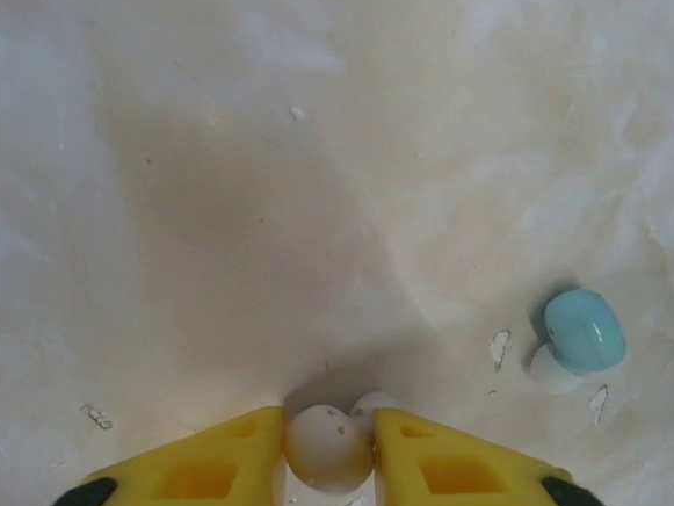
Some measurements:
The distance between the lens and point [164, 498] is 6.0 cm.
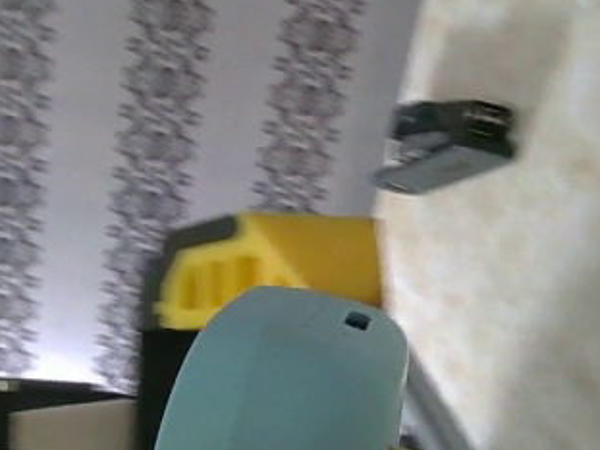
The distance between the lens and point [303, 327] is 9.4 cm.
